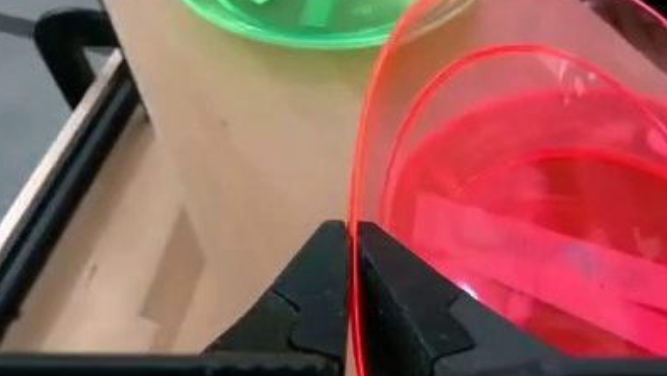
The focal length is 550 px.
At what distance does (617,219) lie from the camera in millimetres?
175

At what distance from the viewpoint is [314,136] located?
0.203 metres

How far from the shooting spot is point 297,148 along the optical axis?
0.201 m

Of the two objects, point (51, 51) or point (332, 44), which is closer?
point (332, 44)

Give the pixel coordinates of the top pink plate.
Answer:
[556, 183]

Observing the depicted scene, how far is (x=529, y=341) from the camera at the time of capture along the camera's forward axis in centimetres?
6.4

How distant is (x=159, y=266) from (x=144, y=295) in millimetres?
19

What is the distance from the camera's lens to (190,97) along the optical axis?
8.39 inches

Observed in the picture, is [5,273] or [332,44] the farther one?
[5,273]

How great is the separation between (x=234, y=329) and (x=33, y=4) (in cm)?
190.1

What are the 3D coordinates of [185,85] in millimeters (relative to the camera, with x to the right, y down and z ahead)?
(-60, -41, 216)

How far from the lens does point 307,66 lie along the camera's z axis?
0.221m

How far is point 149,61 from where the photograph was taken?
22.3 cm

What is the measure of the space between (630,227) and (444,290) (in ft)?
0.411

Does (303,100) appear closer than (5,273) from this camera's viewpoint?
Yes

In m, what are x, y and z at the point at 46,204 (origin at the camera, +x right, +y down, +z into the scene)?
(-0.183, 0.010, 0.339)

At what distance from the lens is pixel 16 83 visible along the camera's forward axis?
145.6 cm

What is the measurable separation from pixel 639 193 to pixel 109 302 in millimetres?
282
